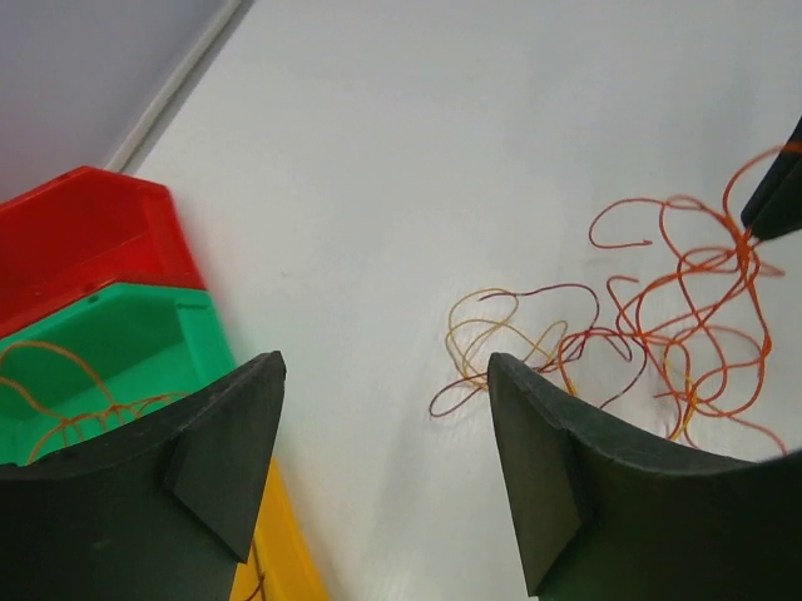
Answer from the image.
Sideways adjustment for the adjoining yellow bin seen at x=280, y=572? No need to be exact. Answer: Left 6 cm
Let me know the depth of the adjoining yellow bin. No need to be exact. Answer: 26 cm
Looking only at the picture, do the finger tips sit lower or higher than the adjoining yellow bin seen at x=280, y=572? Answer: Higher
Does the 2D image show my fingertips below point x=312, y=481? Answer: No
